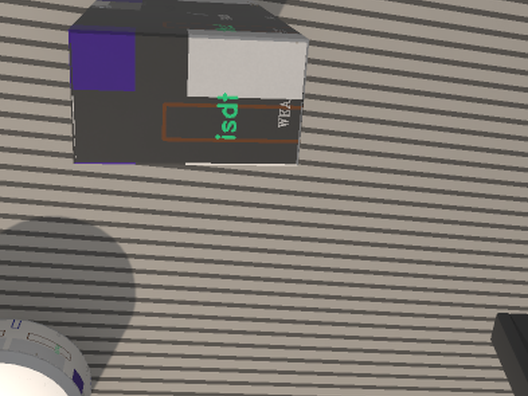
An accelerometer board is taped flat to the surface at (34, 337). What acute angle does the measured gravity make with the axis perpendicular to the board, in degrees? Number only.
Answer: 90
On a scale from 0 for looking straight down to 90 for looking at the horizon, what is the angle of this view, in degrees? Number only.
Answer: 25
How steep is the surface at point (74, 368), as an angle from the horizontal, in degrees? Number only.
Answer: 90
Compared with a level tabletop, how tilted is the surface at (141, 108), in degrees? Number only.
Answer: 0
